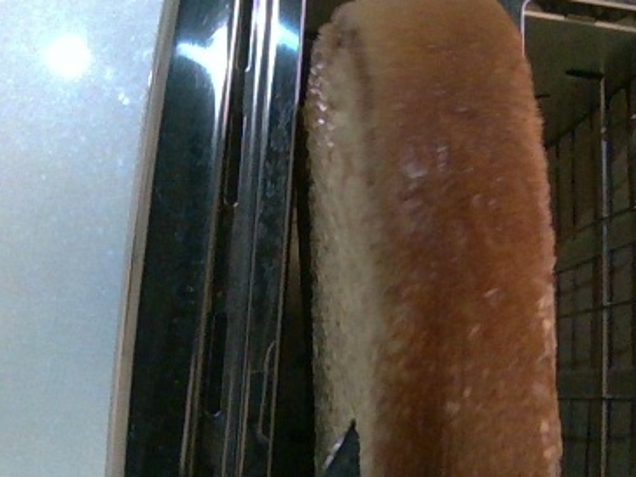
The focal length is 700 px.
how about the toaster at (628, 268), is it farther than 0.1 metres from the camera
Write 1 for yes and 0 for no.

1

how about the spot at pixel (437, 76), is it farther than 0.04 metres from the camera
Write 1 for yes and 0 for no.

1

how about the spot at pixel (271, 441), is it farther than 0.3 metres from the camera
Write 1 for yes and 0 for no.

0

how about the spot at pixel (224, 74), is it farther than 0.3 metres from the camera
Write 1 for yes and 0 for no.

0

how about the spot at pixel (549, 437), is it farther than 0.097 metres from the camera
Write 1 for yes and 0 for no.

0

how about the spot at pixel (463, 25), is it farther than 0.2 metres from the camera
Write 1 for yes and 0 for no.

0

